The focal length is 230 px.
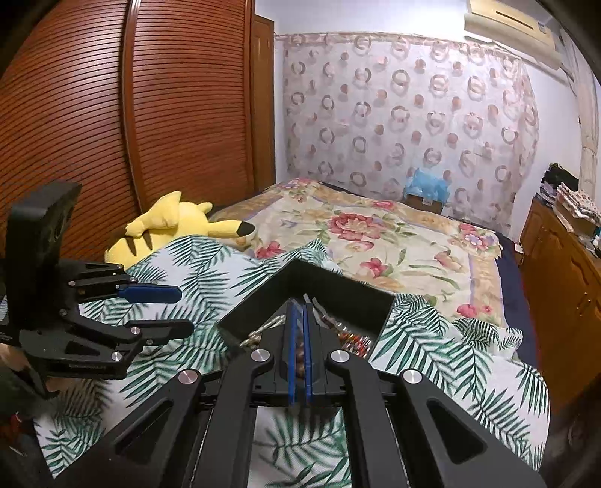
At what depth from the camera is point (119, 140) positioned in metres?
0.633

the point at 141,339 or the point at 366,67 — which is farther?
the point at 366,67

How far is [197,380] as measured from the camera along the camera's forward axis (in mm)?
64

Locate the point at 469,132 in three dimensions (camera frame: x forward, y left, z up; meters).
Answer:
(1.257, -1.328, 0.944)

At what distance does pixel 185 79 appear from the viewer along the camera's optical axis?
72.9cm

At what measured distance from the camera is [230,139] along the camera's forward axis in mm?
1114

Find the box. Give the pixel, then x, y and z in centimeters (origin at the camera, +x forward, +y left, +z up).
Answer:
[301, 285], at (28.1, -0.2, -4.0)

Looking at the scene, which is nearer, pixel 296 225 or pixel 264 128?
pixel 296 225

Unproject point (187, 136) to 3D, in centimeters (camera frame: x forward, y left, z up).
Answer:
(88.4, 51.8, 54.5)

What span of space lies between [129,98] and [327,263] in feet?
3.275

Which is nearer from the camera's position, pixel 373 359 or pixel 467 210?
pixel 373 359

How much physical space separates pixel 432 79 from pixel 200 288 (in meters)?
2.040

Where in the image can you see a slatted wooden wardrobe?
(94, 113)

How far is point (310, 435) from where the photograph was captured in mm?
157

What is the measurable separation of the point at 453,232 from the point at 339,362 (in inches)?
48.33

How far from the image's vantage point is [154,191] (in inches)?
32.95

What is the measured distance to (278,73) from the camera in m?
1.776

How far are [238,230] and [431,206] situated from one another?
147.3 centimetres

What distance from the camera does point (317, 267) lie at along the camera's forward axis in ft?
0.855
